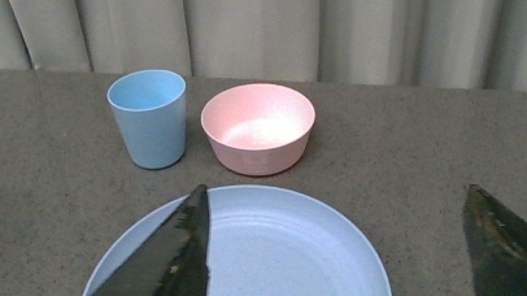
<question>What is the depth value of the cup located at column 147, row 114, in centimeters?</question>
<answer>49.7 centimeters.</answer>
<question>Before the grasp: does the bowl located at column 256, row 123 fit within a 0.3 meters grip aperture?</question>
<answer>Yes.</answer>
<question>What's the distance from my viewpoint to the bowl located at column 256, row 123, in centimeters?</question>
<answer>60.6 centimeters.</answer>
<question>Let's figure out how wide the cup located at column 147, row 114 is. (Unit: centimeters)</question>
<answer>6.7 centimeters.</answer>
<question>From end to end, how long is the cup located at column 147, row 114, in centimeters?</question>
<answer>10.4 centimeters.</answer>
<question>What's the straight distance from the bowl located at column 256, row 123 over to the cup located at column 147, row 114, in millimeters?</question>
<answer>148 millimeters.</answer>
